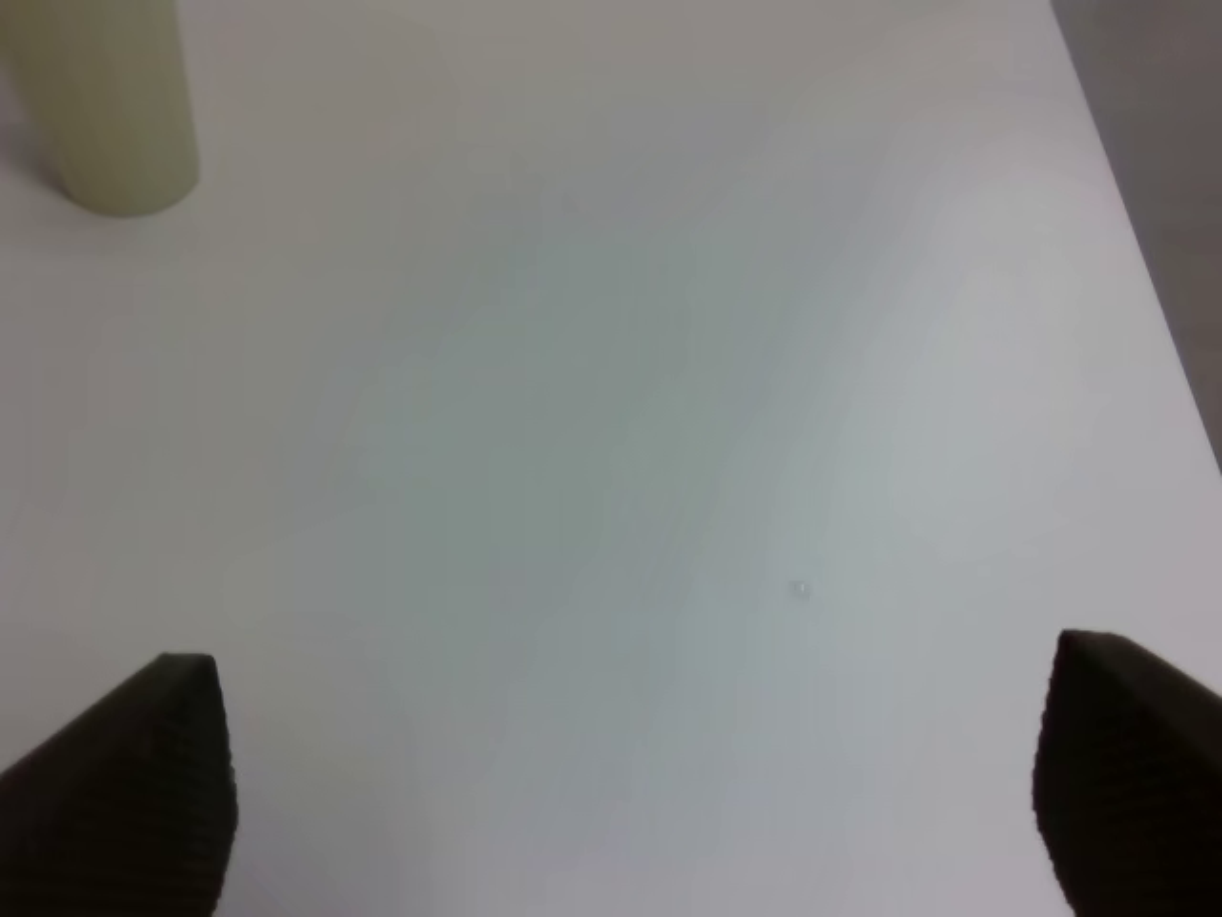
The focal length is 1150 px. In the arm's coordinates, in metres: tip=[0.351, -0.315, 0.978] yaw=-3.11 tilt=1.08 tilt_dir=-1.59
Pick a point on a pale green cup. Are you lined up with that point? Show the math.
Pale green cup: at (104, 96)
Going straight down, the gripper lands: below the image
Offset right in the image ≈ -0.169 m
Offset up in the image ≈ 0.311 m
Image right, in the arm's axes = (cos(yaw), sin(yaw)) = (cos(-3.11), sin(-3.11)) = (-1.000, -0.032)
Image up, in the arm's axes = (-sin(yaw), cos(yaw)) = (0.032, -1.000)
Move = offset right × image right + offset up × image up = -0.169 × (-1.000, -0.032) + 0.311 × (0.032, -1.000) = (0.179, -0.306) m
Goal = tip + move = (0.351, -0.315) + (0.179, -0.306) = (0.530, -0.621) m
Length of the move = √(0.179² + (-0.306)²) = 0.355 m
Lined up (within 0.02 m)? 0.355 ≥ 0.02, so no
